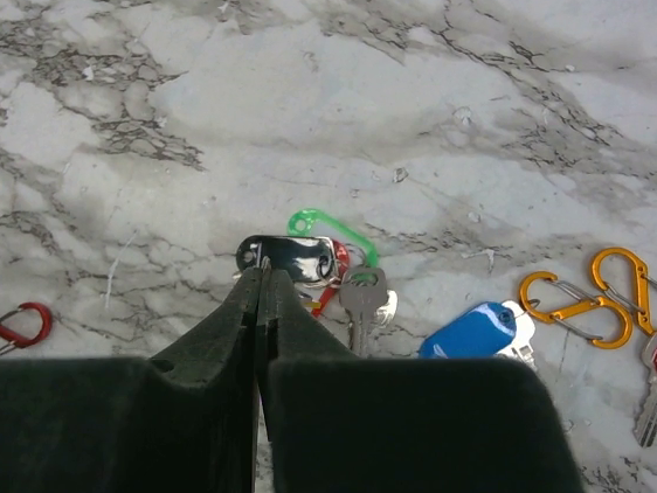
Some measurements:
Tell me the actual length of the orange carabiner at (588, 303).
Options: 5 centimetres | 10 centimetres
5 centimetres
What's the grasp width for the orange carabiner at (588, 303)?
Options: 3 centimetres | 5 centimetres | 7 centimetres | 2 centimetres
2 centimetres
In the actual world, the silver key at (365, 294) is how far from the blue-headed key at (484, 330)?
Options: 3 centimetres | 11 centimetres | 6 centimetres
6 centimetres
